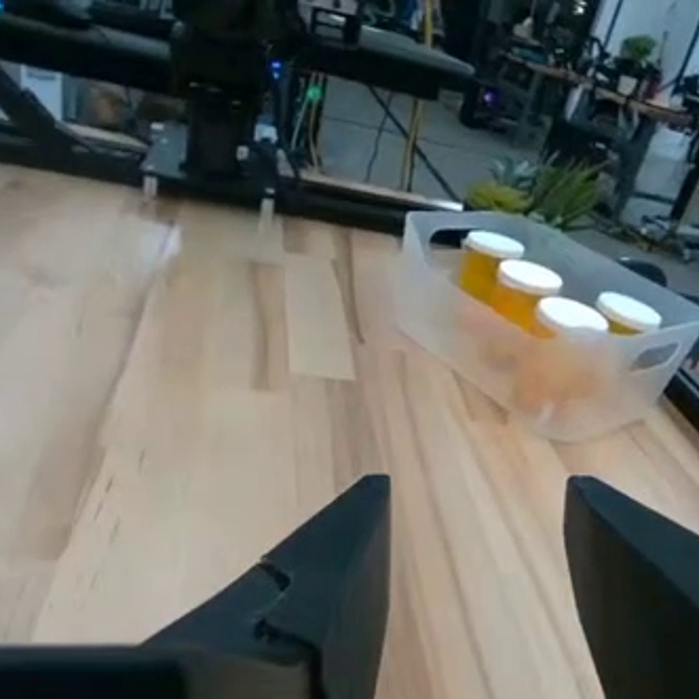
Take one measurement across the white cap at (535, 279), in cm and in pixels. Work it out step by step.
Physical size ≈ 4.4 cm
Opposite edges: (498, 270), (560, 285)
Size in pixels = √((560 − 498)² + (285 − 270)²) = 64 px
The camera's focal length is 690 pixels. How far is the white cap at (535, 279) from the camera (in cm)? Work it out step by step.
Distance = focal length × physical size / size in pixels = 690 × 4.4 / 64 = 47.4 cm
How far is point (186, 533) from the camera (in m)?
0.288
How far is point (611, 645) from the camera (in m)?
0.088
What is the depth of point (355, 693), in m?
0.075
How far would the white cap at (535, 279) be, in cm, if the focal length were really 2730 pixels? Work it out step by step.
Distance = focal length × physical size / size in pixels = 2730 × 4.4 / 64 = 187.7 cm
